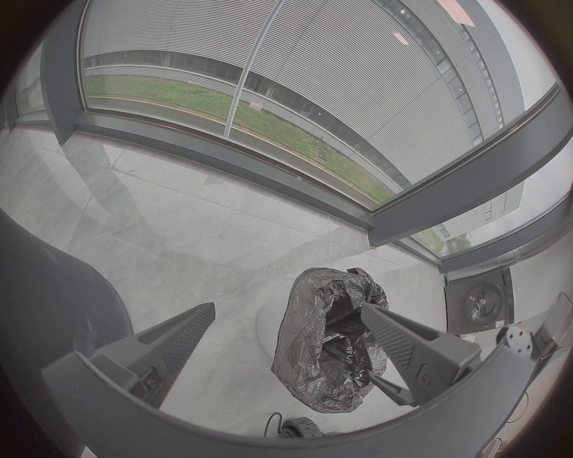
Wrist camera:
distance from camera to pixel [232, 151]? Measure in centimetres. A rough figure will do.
46 cm, roughly.
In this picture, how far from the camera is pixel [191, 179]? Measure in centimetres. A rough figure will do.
About 41 cm from the camera.
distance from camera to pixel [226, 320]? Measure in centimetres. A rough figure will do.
About 33 cm.
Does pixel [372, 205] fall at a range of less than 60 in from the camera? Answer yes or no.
Yes
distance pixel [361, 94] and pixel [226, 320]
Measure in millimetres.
It comes to 659 mm.
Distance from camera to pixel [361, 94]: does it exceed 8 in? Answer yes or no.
Yes
